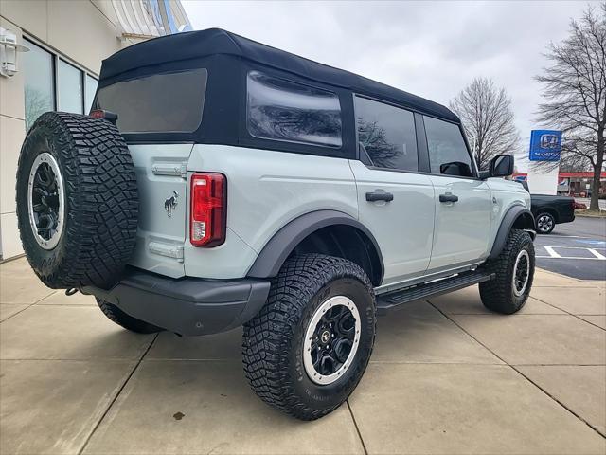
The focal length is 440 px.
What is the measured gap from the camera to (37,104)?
7.34 m

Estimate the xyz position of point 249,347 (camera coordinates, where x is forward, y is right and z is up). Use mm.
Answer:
(2293, -278, -623)

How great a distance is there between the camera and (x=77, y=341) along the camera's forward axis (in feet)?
11.7

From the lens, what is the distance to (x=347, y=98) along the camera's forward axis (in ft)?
9.50

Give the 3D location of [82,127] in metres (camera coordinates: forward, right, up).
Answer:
(2.14, -1.07, 0.48)

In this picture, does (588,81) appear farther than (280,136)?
Yes

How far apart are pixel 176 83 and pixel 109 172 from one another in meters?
0.68

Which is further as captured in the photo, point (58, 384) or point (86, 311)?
point (86, 311)

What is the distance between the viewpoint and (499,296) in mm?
4461

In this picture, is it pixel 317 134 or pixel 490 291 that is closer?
pixel 317 134

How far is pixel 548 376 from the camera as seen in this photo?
3195 millimetres

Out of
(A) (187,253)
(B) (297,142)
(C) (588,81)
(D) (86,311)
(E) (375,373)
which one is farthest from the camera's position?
(C) (588,81)

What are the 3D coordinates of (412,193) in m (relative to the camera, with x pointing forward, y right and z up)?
(3.19, 0.79, 0.24)

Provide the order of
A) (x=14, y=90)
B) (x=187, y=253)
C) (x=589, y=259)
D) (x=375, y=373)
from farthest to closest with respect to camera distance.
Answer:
1. (x=589, y=259)
2. (x=14, y=90)
3. (x=375, y=373)
4. (x=187, y=253)

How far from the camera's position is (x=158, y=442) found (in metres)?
2.25

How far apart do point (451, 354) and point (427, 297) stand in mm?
540

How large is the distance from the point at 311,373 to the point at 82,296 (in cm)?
351

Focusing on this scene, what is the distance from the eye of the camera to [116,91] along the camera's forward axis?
2928 mm

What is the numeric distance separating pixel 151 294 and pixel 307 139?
122cm

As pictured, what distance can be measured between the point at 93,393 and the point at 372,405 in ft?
5.66

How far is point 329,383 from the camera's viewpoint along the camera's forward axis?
252cm

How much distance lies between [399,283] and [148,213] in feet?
6.48

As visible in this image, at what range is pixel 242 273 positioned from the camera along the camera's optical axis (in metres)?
2.18
